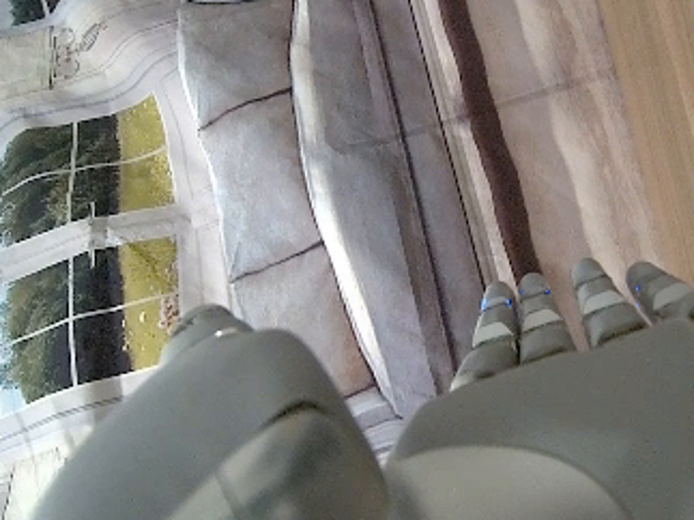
What's the range from the camera to the point at (99, 110)? No need to be exact. 0.78 m or so.
I want to know how far the point at (26, 213) is from the camera. No need to be exact. It's about 0.74 m away.
From where this photo was taken, how far away is the point at (44, 284)? No need to be exact. About 0.71 m.
Let me check the distance from the point at (241, 175) to the point at (99, 110). No need to be exact. It's about 0.27 m.
Depth reading at the point at (241, 175)? No need to be exact. I'd estimate 0.65 m.
Let me check the distance from the point at (44, 284) to the point at (26, 213). No need to be exact. I'd say 0.10 m.
How far apart, point to point, are the point at (218, 261) and the point at (134, 63)? No need to be exact. That's roughly 0.30 m.
